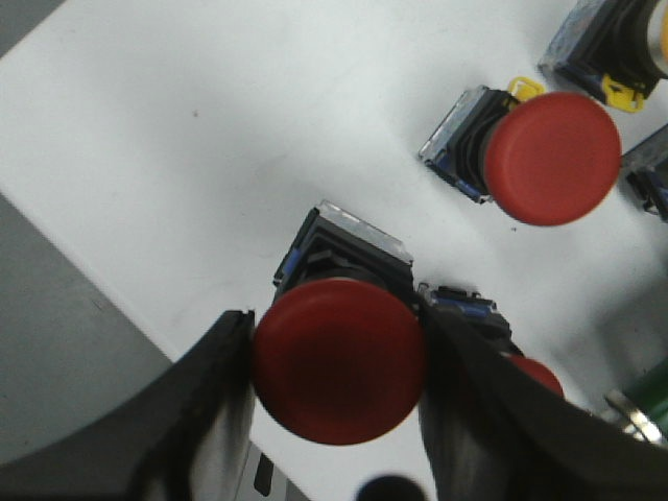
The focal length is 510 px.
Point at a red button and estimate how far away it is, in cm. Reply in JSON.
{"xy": [553, 157], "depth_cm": 14.4}
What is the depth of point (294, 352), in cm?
10.8
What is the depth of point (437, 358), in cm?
11.0
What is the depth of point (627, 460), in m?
0.06
